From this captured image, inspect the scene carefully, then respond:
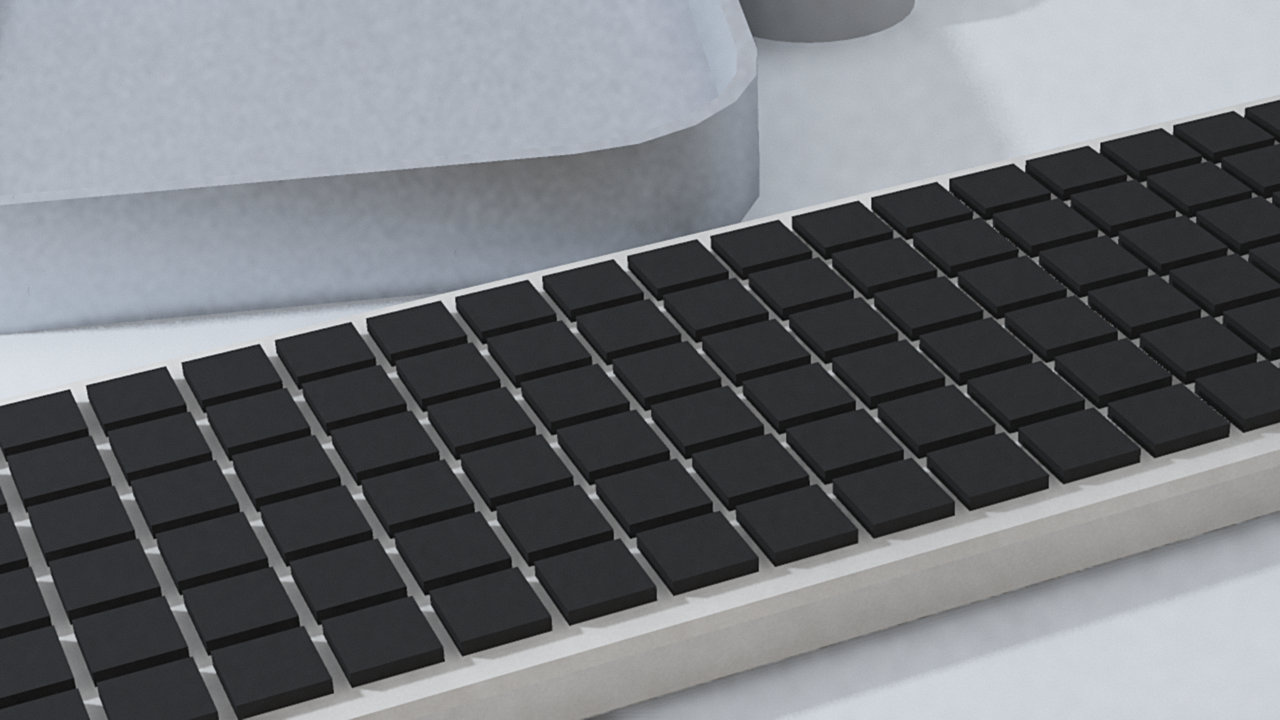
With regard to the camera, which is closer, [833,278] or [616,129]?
[833,278]

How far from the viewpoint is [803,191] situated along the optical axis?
593 mm

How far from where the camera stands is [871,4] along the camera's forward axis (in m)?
0.665

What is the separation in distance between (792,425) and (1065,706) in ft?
0.263

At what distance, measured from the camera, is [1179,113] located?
620mm

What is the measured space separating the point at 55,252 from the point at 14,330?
21 mm

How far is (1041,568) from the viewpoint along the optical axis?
1.484 ft

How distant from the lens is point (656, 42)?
0.663m

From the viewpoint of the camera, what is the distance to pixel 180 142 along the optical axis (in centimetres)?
62.4

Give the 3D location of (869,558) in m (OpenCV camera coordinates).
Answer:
(0.039, 0.034, 0.441)

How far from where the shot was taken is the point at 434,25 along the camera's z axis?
67.9 centimetres

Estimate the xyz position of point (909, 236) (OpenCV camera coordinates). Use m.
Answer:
(0.057, -0.026, 0.540)

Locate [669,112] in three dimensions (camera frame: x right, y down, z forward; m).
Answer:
(0.007, -0.060, 0.626)

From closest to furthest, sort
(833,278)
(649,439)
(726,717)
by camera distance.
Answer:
1. (726,717)
2. (649,439)
3. (833,278)

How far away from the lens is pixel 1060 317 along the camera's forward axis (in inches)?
19.84

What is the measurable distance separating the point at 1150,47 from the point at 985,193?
0.125m

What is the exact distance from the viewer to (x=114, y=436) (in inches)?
18.94

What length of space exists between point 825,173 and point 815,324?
0.102m

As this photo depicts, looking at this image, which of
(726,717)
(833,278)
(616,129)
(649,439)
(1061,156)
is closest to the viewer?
(726,717)

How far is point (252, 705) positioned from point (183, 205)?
162mm

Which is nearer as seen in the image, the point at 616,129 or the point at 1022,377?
the point at 1022,377

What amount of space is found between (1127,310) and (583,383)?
10.9cm
